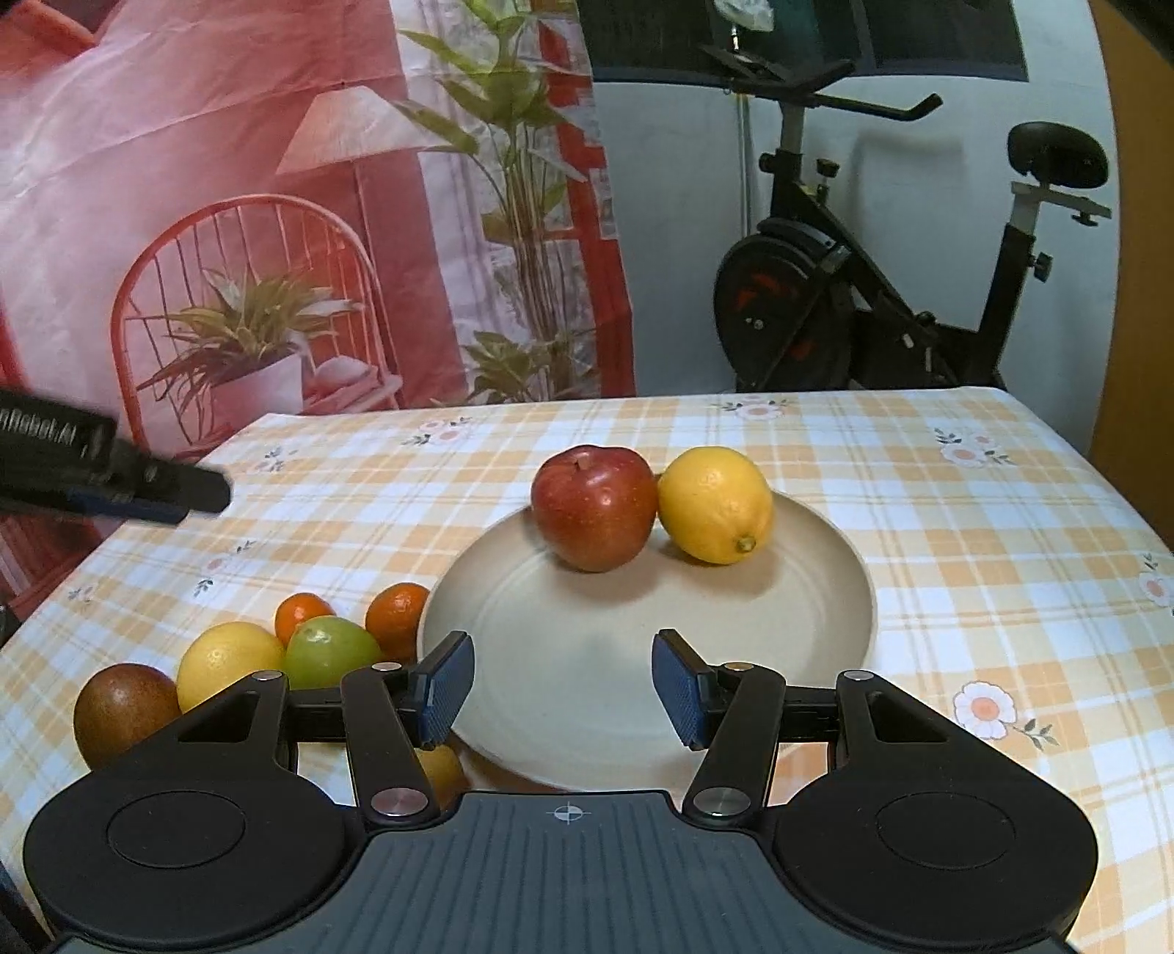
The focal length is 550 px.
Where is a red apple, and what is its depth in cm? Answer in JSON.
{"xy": [593, 498], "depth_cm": 24.3}
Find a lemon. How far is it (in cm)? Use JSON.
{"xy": [715, 498], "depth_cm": 23.8}
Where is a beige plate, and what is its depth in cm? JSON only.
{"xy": [564, 707], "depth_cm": 21.0}
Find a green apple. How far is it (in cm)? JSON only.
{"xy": [328, 647], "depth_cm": 20.7}
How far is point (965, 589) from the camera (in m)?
0.215
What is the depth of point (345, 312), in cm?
71.7
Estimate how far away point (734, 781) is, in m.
0.061
